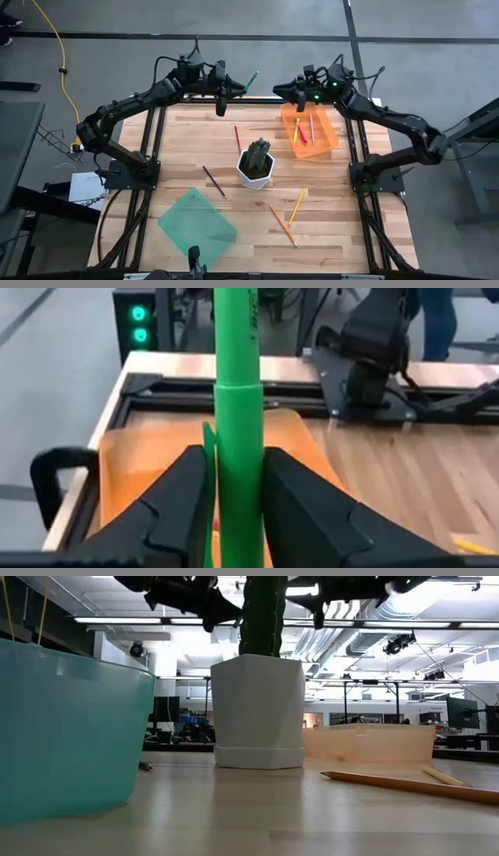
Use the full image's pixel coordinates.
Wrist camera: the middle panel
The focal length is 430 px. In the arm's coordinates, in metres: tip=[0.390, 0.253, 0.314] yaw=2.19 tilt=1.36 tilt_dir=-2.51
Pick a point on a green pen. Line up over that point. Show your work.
Green pen: pixel (234, 351)
Where the gripper would land: (241, 468)
Error right in the picture ≈ -0.002 m
Error up in the picture ≈ 0.006 m
Picture right, in the arm's axes = (cos(yaw), sin(yaw)) = (cos(2.19), sin(2.19)) = (-0.580, 0.814)
Picture up, in the arm's axes = (-sin(yaw), cos(yaw)) = (-0.814, -0.580)
Move = error right · picture right + error up · picture up = -0.002 · (-0.580, 0.814) + 0.006 · (-0.814, -0.580) = (-0.004, -0.005) m
Goal = tip + move = (0.390, 0.253) + (-0.004, -0.005) = (0.386, 0.248) m
Length of the move = √((-0.004)² + (-0.005)²) = 0.006 m
Lined up already (within 0.02 m)? 0.006 < 0.02, so yes
